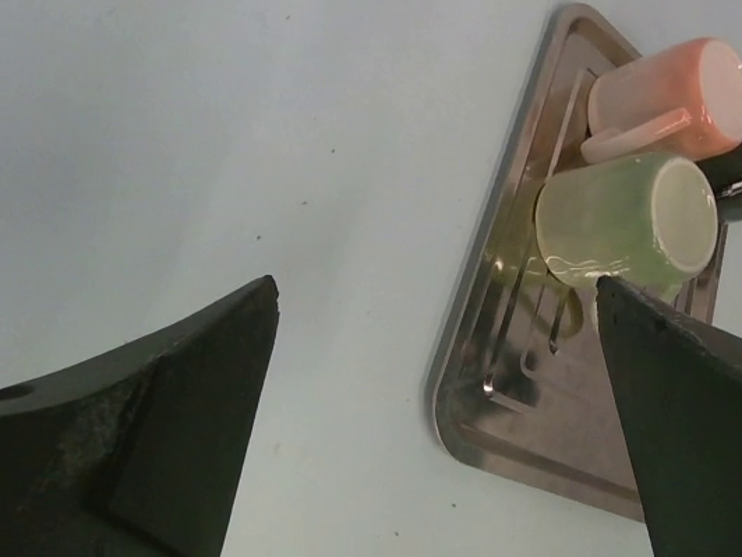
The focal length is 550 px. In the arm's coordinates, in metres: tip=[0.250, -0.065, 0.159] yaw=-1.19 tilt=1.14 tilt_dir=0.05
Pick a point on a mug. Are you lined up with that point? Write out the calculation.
Mug: at (682, 99)
Where the gripper would land, going straight down: (267, 301)
Offset right in the image ≈ 0.249 m
Offset up in the image ≈ 0.133 m
Image right, in the arm's axes = (cos(yaw), sin(yaw)) = (cos(-1.19), sin(-1.19)) = (0.372, -0.928)
Image up, in the arm's axes = (-sin(yaw), cos(yaw)) = (0.928, 0.372)
Move = offset right * image right + offset up * image up = 0.249 * (0.372, -0.928) + 0.133 * (0.928, 0.372) = (0.216, -0.182) m
New position = tip + move = (0.250, -0.065) + (0.216, -0.182) = (0.466, -0.247) m
Length of the move = sqrt(0.216^2 + (-0.182)^2) = 0.282 m
Lined up (within 0.02 m)? 0.282 >= 0.02, so no
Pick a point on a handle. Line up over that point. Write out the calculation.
Handle: at (608, 144)
Where the gripper would land, going straight down: (267, 301)
Offset right in the image ≈ 0.226 m
Offset up in the image ≈ 0.110 m
Image right, in the arm's axes = (cos(yaw), sin(yaw)) = (cos(-1.19), sin(-1.19)) = (0.372, -0.928)
Image up, in the arm's axes = (-sin(yaw), cos(yaw)) = (0.928, 0.372)
Move = offset right * image right + offset up * image up = 0.226 * (0.372, -0.928) + 0.110 * (0.928, 0.372) = (0.186, -0.169) m
New position = tip + move = (0.250, -0.065) + (0.186, -0.169) = (0.436, -0.234) m
Length of the move = sqrt(0.186^2 + (-0.169)^2) = 0.251 m
Lined up to begin with (within 0.02 m)? 0.251 >= 0.02, so no
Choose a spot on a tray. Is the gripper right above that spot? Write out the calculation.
Tray: at (522, 397)
Where the gripper would land, going straight down: (267, 301)
Offset right in the image ≈ 0.169 m
Offset up in the image ≈ -0.062 m
Image right, in the arm's axes = (cos(yaw), sin(yaw)) = (cos(-1.19), sin(-1.19)) = (0.372, -0.928)
Image up, in the arm's axes = (-sin(yaw), cos(yaw)) = (0.928, 0.372)
Move = offset right * image right + offset up * image up = 0.169 * (0.372, -0.928) + (-0.062) * (0.928, 0.372) = (0.005, -0.180) m
New position = tip + move = (0.250, -0.065) + (0.005, -0.180) = (0.255, -0.245) m
Length of the move = sqrt(0.005^2 + (-0.180)^2) = 0.180 m
Lined up (within 0.02 m)? 0.180 >= 0.02, so no
